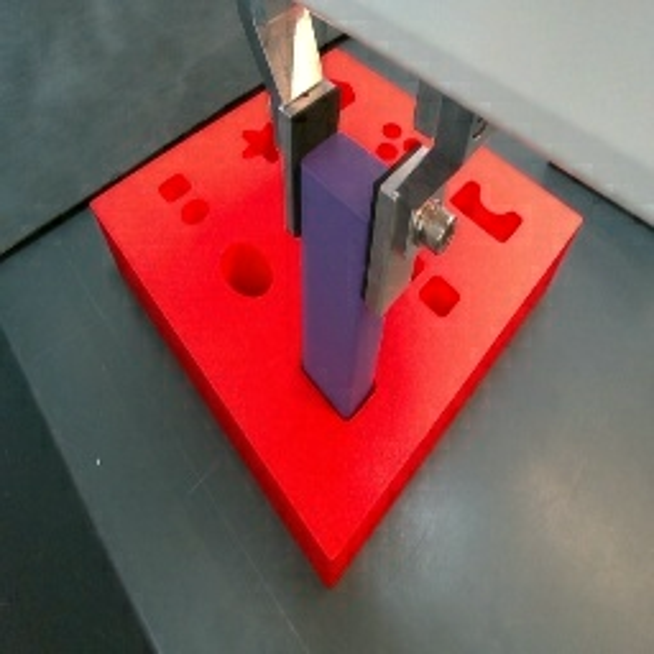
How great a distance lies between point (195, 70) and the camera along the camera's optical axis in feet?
1.212

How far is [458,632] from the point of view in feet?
0.629

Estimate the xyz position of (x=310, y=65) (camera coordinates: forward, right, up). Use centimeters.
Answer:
(12.7, -0.3, 6.3)

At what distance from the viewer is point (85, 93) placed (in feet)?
1.063

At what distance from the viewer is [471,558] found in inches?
8.15

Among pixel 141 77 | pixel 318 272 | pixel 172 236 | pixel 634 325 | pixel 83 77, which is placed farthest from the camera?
pixel 141 77

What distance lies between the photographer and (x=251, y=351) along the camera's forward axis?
0.677 feet

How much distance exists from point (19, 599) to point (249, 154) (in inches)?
9.07

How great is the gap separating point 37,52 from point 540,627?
0.438m

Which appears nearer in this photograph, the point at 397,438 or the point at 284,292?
the point at 397,438

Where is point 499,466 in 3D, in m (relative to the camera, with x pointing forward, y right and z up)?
(0.230, 0.104, -0.059)

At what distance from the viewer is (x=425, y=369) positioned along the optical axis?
20.2 centimetres

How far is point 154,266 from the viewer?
9.18 inches

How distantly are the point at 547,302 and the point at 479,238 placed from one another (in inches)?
3.28

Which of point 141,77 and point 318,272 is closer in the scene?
point 318,272

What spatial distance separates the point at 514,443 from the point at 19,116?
391 millimetres

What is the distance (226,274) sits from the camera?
0.794 feet

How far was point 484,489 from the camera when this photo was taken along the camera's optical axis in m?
0.223

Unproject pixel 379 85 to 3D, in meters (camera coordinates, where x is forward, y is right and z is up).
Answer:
(0.321, 0.048, 0.148)

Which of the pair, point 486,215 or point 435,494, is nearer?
point 435,494

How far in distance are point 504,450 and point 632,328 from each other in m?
0.129

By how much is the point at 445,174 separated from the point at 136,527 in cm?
20.3

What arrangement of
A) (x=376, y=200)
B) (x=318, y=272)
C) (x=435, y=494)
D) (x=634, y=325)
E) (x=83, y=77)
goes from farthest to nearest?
(x=83, y=77) → (x=634, y=325) → (x=435, y=494) → (x=318, y=272) → (x=376, y=200)
